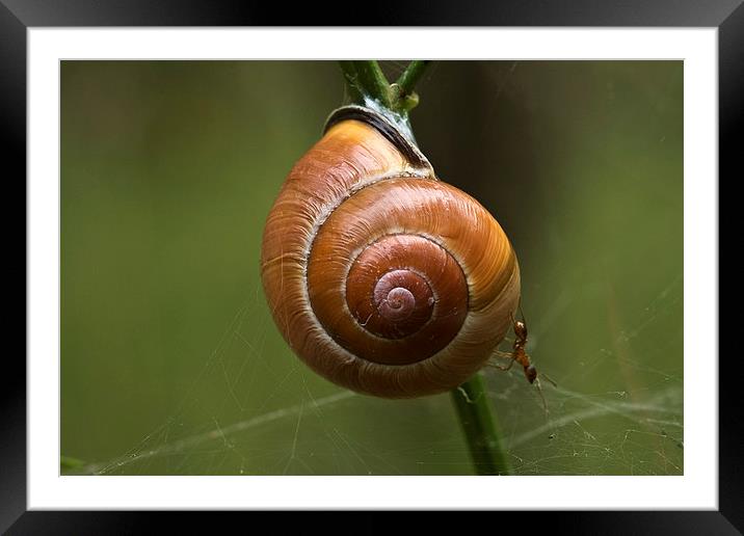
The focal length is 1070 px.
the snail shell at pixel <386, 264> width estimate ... 2.0 cm
